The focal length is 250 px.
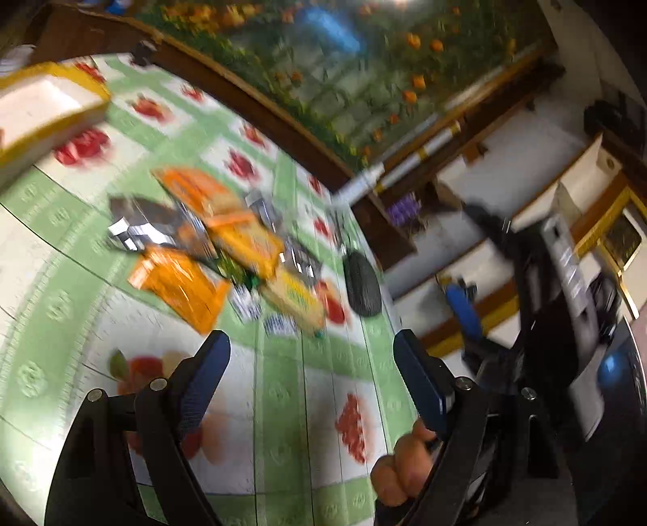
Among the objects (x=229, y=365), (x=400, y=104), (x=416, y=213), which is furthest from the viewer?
(x=416, y=213)

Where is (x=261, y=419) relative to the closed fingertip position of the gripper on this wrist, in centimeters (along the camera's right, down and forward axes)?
(-4.2, 9.6, 5.0)

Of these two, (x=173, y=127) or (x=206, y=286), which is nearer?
(x=206, y=286)

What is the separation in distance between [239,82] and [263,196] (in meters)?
1.03

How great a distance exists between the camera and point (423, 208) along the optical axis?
1613 millimetres

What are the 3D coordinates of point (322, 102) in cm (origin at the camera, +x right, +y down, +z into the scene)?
(5.9, -88.8, 115.4)

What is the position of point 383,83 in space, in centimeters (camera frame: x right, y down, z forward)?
(39.9, -100.9, 107.0)

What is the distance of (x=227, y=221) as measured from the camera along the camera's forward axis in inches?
9.32

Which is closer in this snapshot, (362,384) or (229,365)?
(229,365)

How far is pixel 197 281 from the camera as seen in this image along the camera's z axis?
0.20m

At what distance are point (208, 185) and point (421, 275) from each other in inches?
64.96

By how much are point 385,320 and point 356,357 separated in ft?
0.38

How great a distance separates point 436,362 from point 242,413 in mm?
162

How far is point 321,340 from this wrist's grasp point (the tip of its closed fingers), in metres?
0.18

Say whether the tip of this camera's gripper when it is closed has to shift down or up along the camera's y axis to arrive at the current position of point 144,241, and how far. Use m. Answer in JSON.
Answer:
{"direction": "up", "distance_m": 0.054}

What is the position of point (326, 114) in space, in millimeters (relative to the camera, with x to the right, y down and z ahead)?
(85, -841, 1207)

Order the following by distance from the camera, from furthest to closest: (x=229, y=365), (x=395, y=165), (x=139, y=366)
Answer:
(x=395, y=165), (x=229, y=365), (x=139, y=366)

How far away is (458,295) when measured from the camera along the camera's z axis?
20.3cm

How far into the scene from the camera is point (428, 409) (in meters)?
0.07

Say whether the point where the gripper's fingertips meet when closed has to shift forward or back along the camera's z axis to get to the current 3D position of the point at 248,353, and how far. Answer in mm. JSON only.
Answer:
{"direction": "forward", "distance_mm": 85}

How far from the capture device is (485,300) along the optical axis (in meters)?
1.09

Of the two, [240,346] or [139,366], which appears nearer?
[139,366]

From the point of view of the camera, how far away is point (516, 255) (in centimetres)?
9.7

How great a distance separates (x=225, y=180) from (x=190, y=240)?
184 mm

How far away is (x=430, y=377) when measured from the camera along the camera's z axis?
75 millimetres

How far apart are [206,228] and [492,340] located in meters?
0.28

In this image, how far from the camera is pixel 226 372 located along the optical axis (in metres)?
0.19
